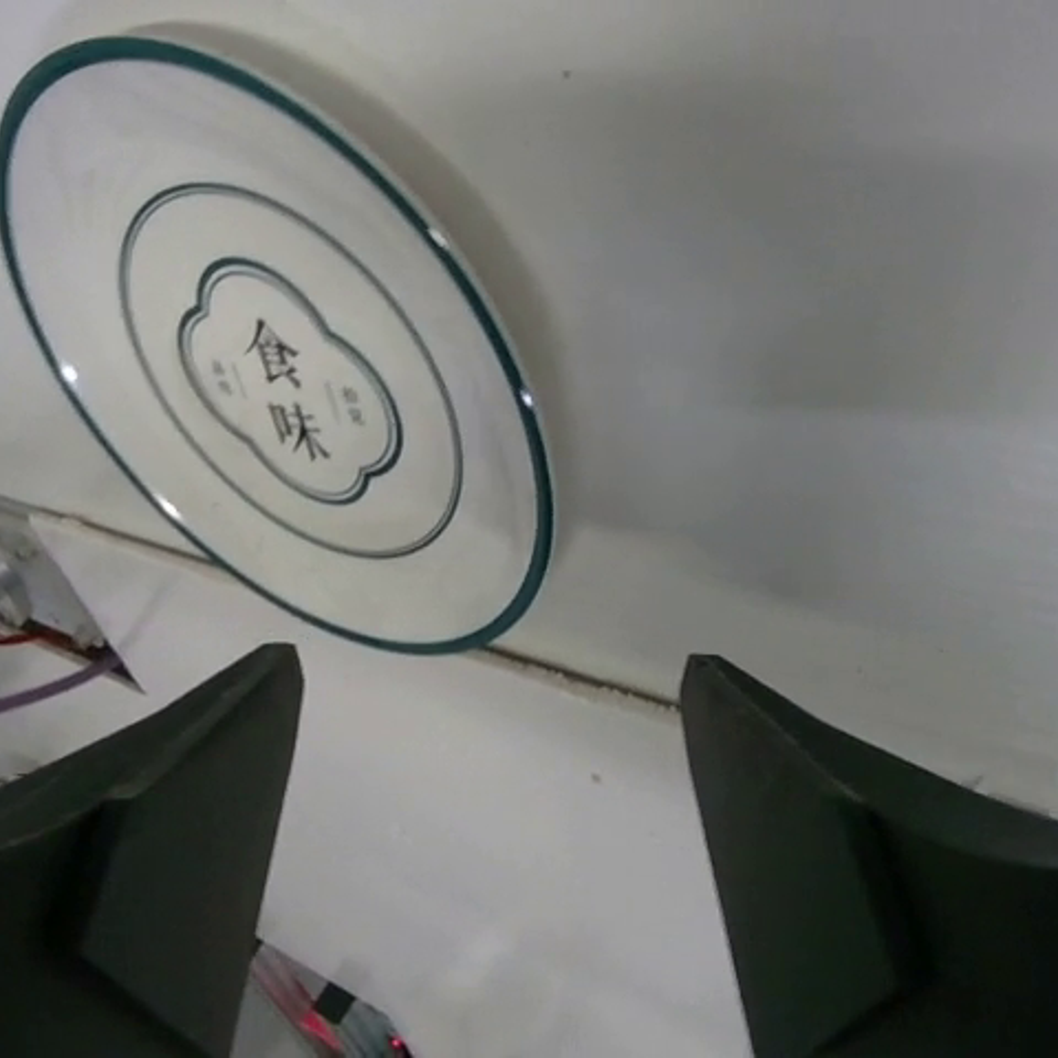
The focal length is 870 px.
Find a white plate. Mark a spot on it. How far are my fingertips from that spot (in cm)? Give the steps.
Where the fingertips would meet: at (484, 666), depth ≈ 14.9 cm
White plate: at (261, 325), depth ≈ 22.9 cm
Forward = object depth - fingertip depth = 22.9 - 14.9 = 8.0 cm
Right of the fingertips ≈ -6.1 cm
Down from the fingertips ≈ -7.8 cm
Straight-line distance = sqrt(forward^2 + right^2 + down^2) = sqrt(8.0^2 + (-6.1)^2 + (-7.8)^2) = 12.7 cm
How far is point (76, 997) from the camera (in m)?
0.069
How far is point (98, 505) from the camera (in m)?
0.362
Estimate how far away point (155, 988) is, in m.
0.085
